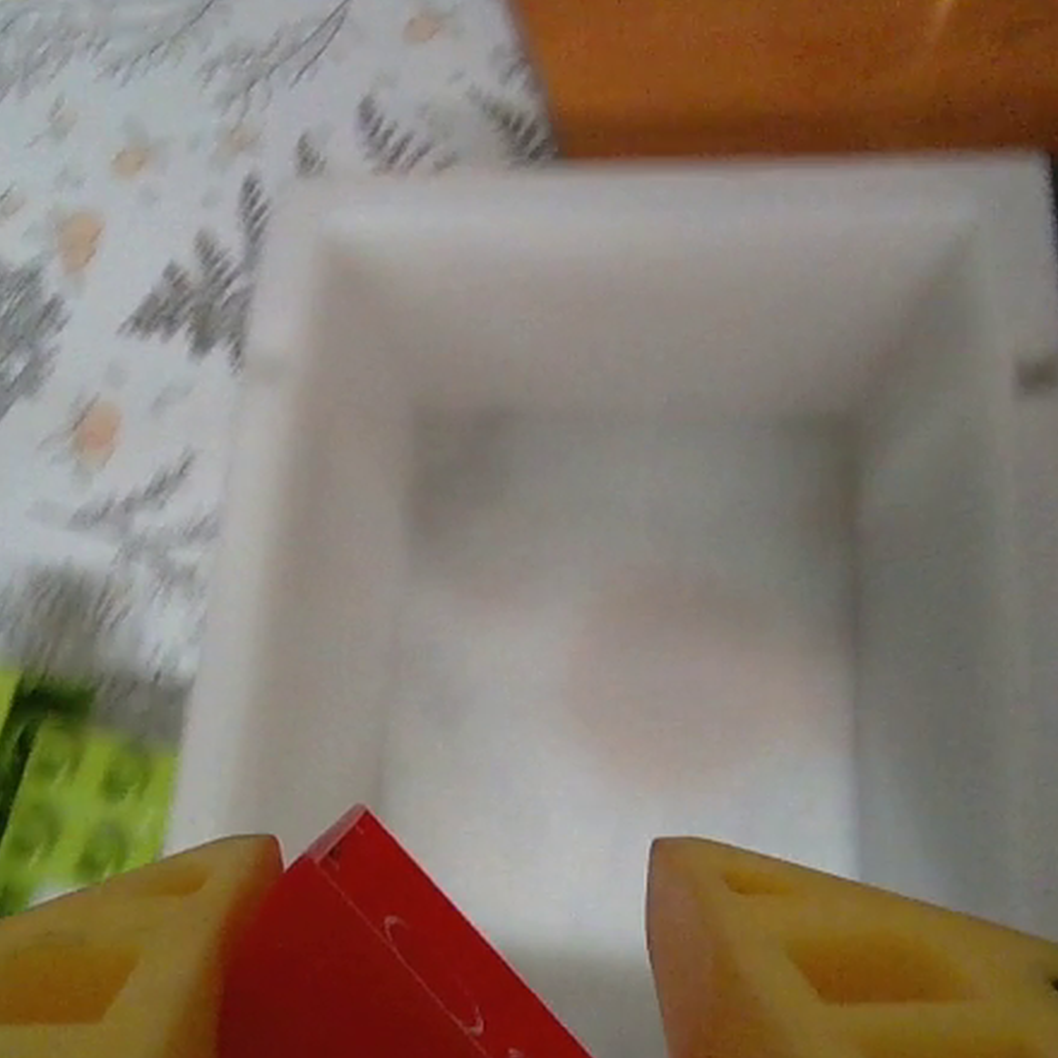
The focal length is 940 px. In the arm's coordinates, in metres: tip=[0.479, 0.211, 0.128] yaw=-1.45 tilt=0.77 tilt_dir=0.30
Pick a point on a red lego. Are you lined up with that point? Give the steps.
Red lego: pixel (364, 994)
Spot straight below the gripper: (470, 883)
Offset right in the image ≈ -0.006 m
Offset up in the image ≈ -0.007 m
Image right, in the arm's axes = (cos(yaw), sin(yaw)) = (cos(-1.45), sin(-1.45)) = (0.121, -0.993)
Image up, in the arm's axes = (-sin(yaw), cos(yaw)) = (0.993, 0.121)
Move = offset right × image right + offset up × image up = -0.006 × (0.121, -0.993) + (-0.007) × (0.993, 0.121) = (-0.008, 0.005) m
Target = tip + move = (0.479, 0.211) + (-0.008, 0.005) = (0.471, 0.216) m
Distance to move = √((-0.008)² + 0.005²) = 0.009 m
Lined up (within 0.02 m)? 0.009 < 0.02, so yes
